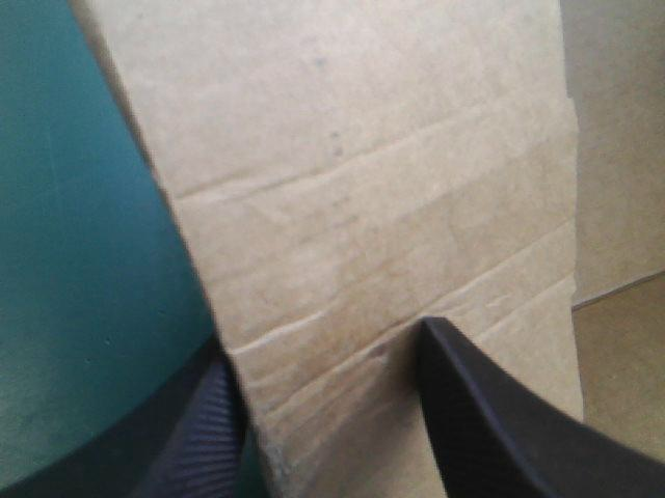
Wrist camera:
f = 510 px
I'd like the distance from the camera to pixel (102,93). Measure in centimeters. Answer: 29.1 cm.
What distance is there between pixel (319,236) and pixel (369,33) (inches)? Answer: 1.6 in.
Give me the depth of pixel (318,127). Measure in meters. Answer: 0.099 m.
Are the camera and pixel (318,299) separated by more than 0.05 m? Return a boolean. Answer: True
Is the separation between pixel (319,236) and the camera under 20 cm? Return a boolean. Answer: True
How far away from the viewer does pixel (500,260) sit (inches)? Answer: 5.2 in.
